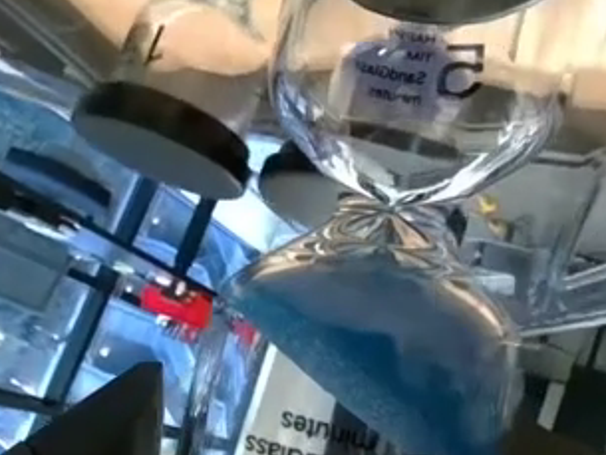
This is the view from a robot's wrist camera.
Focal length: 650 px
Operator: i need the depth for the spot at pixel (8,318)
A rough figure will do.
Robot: Estimated at 361 cm.
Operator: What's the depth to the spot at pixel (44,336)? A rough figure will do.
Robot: Around 383 cm.
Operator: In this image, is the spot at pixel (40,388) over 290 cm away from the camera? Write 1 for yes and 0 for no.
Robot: 1
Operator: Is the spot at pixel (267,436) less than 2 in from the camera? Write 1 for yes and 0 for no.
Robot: 0
